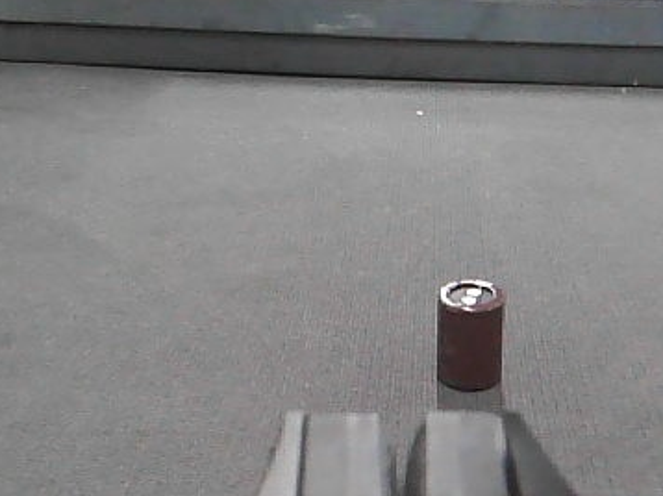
**How long is the small dark red cylinder at x=471, y=334, as best you can tell? Reply in plain English.**
The overall length of the small dark red cylinder at x=471, y=334 works out to 4.9 cm.

**Find the depth of the small dark red cylinder at x=471, y=334. Reply in plain English.**
The distance between the lens and the small dark red cylinder at x=471, y=334 is 38.9 cm.

**Determine the physical width of the small dark red cylinder at x=471, y=334. Reply in plain English.**
The small dark red cylinder at x=471, y=334 is approximately 2.8 cm in width.

